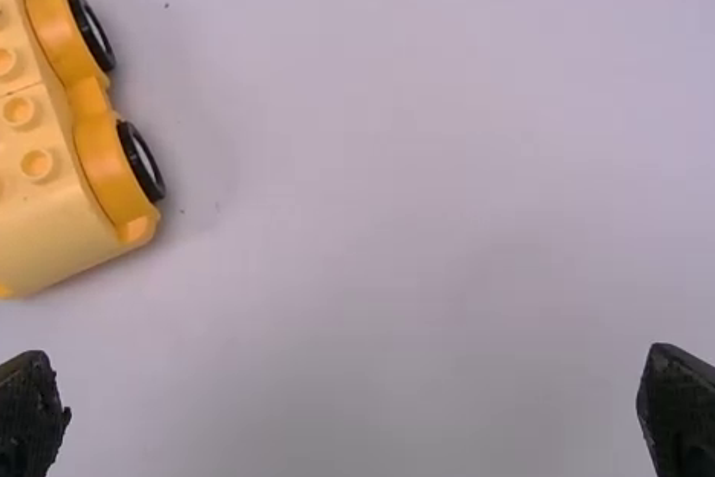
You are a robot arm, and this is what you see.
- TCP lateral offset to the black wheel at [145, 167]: Left 59 mm.
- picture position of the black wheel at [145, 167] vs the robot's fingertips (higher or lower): Higher.
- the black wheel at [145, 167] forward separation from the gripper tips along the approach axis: 85 mm.
